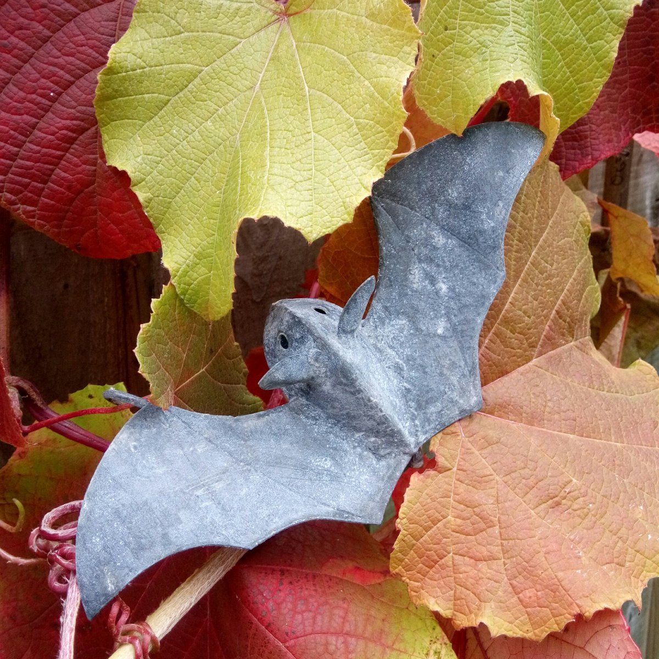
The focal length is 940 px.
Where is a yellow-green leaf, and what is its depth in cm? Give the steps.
Position in the image: (193, 360)
Edges: (152, 303), (241, 413)
Apparent size = √((241 - 152)² + (413 - 303)²) = 141 px
Actual size ≈ 6.7 cm
Distance = focal length · actual size / apparent size = 940 · 6.7 / 141 = 44.7 cm
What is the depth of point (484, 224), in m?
0.45
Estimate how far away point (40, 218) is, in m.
0.48
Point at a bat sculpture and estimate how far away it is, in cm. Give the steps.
Position in the image: (325, 380)
Edges: (88, 613), (543, 139)
Apparent size = √((543 - 88)² + (613 - 139)²) = 657 px
Actual size ≈ 29.7 cm
Distance = focal length · actual size / apparent size = 940 · 29.7 / 657 = 42.5 cm
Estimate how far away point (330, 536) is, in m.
0.47
